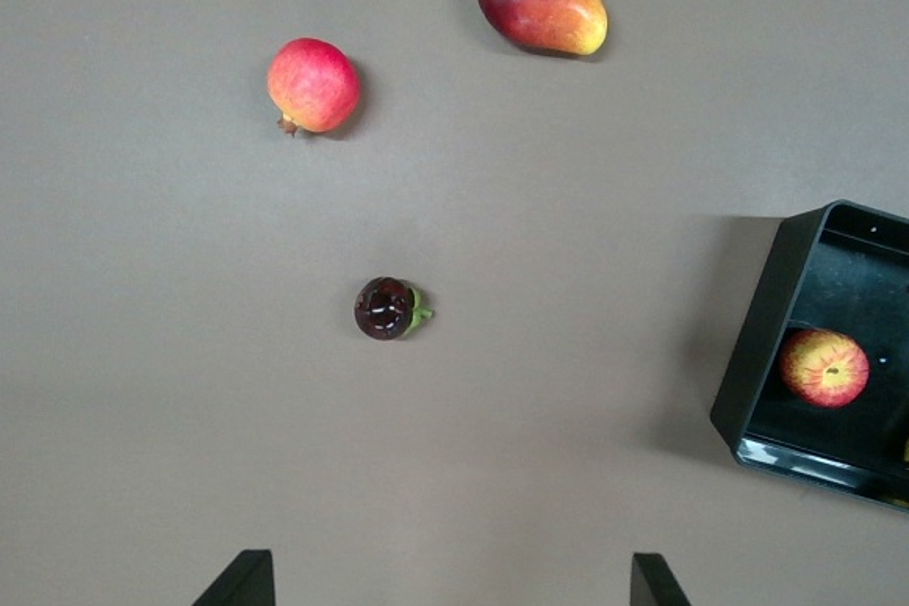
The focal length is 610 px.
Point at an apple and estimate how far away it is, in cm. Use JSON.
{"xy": [823, 365], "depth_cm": 55.6}
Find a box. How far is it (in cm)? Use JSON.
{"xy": [845, 266], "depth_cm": 60.5}
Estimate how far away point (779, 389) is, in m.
0.631
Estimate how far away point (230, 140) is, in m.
0.603
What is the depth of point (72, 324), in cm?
64.5
